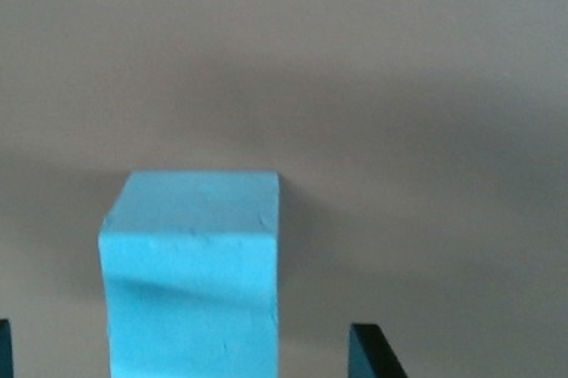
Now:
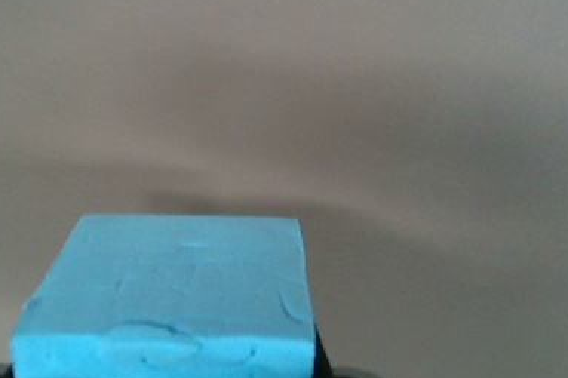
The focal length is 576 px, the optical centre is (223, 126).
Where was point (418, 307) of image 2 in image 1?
[341, 262]
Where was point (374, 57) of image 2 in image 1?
[284, 33]
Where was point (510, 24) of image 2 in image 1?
[402, 0]
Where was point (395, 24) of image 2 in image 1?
[300, 4]
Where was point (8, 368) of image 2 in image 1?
on the gripper
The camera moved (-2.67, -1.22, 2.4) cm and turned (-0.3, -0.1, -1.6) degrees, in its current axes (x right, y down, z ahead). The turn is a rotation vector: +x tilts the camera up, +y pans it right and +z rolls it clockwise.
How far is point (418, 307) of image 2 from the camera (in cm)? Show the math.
In image 1: (341, 262)
Lens distortion: small
Without the rotation = (341, 262) rotated by (0.3, 0.1, 1.6) degrees = (338, 262)
Shift in x = 338 − 418 = -80 px
Pixels from centre = 338 − 223 = 115 px
Depth = (focal length × move right − pixels from centre × move ahead) ÷ shift = (576 × (-2.67) − 115 × 2.4) ÷ (-80) = (-1537.92 − 276) ÷ (-80) = -1813.92 ÷ (-80) = 22.7 cm
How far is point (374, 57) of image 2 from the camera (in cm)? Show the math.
In image 1: (284, 33)
Lens distortion: small
Without the rotation = (284, 33) rotated by (0.3, 0.1, 1.6) degrees = (288, 32)
Shift in x = 288 − 374 = -86 px
Pixels from centre = 288 − 223 = 65 px
Depth = (focal length × move right − pixels from centre × move ahead) ÷ shift = (576 × (-2.67) − 65 × 2.4) ÷ (-86) = (-1537.92 − 156) ÷ (-86) = -1693.92 ÷ (-86) = 19.7 cm
